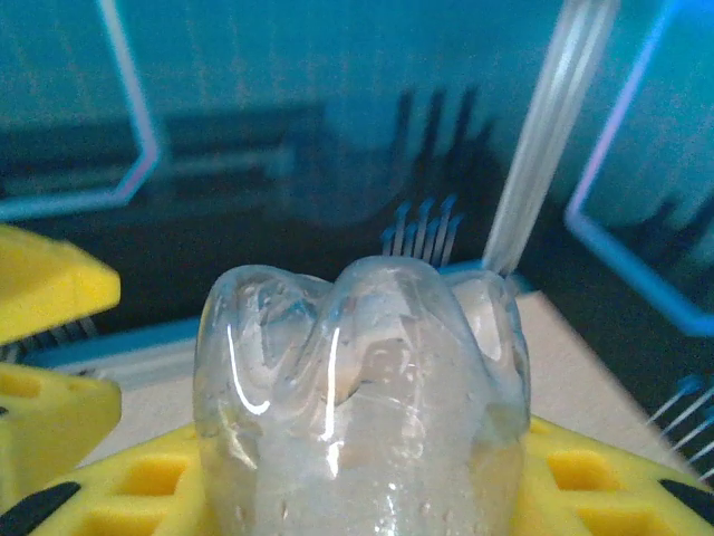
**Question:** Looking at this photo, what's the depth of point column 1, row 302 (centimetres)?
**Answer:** It's 19.7 centimetres away.

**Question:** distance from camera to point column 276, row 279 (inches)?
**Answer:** The depth is 3.3 inches.

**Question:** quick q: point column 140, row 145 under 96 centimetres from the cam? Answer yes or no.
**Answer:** Yes

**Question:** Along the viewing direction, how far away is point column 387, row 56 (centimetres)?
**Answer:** Close to 47.6 centimetres.

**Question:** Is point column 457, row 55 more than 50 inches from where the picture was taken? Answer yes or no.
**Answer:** No

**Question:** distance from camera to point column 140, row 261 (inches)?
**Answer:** Somewhere near 21.4 inches.

